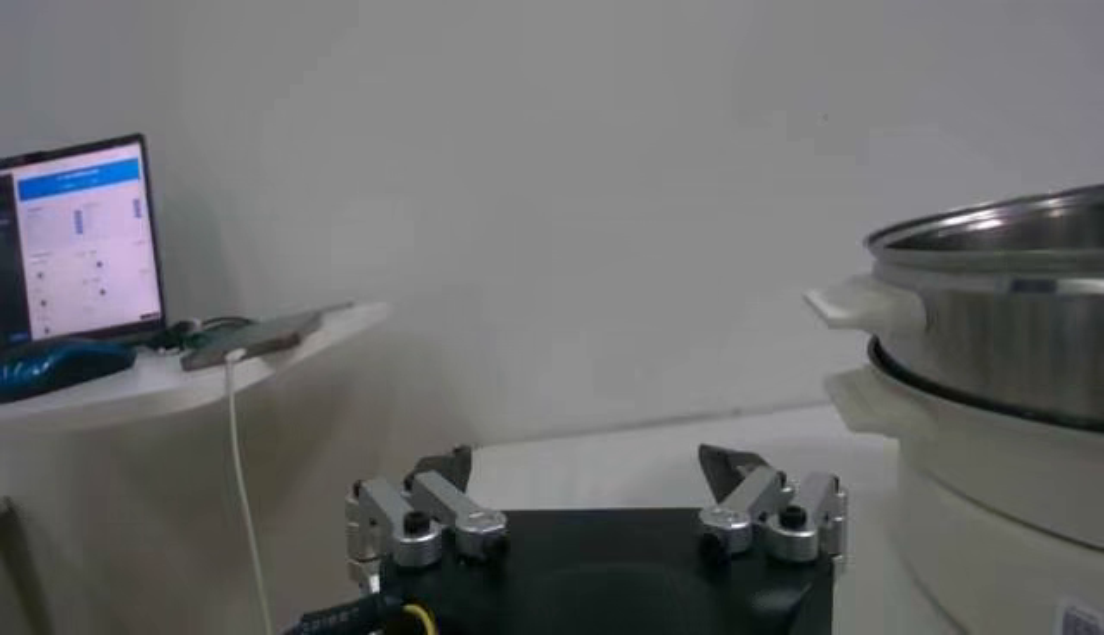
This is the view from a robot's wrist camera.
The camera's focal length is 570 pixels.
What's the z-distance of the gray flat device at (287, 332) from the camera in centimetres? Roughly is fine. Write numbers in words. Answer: forty-four centimetres
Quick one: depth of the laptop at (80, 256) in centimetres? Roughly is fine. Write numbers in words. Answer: sixty-nine centimetres
